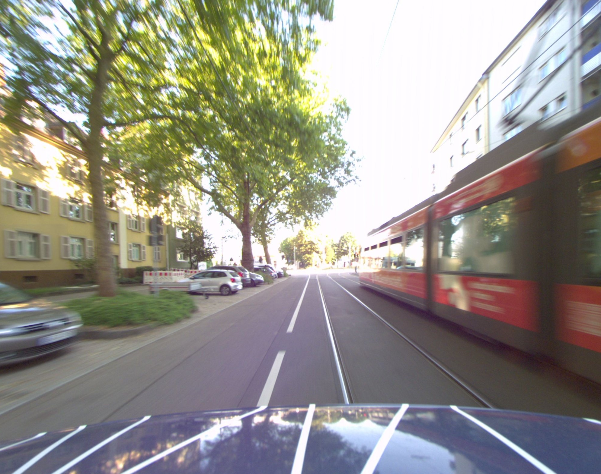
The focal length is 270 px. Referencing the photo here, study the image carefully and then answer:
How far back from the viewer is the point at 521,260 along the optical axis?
3.52 metres

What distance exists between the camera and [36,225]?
18.4 meters

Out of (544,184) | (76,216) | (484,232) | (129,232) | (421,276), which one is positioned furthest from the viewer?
(129,232)

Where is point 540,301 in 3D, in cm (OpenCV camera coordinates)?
(296, 80, 318)

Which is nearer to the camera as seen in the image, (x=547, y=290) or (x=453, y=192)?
(x=547, y=290)

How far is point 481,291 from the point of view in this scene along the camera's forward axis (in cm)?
435

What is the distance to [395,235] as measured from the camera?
948 centimetres

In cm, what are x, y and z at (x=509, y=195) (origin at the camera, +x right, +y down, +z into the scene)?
(297, -58, 386)

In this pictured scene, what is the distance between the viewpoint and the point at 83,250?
21.7 m

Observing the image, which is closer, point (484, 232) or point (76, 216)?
point (484, 232)

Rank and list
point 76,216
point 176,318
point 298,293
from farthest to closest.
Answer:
1. point 76,216
2. point 298,293
3. point 176,318

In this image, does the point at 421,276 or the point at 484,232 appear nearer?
the point at 484,232

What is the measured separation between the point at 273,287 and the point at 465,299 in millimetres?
17738

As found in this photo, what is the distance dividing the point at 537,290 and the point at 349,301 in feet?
27.4

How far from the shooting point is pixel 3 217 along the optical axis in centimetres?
1653

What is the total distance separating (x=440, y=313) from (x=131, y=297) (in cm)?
891

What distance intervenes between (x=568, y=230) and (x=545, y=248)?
32 cm

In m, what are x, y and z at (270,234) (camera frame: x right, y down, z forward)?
(-4.38, -0.15, 42.12)

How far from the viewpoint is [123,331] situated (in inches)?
262

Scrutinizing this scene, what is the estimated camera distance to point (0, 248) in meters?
16.2

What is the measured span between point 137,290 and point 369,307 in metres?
16.4

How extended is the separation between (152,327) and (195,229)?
2926cm

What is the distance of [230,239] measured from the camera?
37121 mm
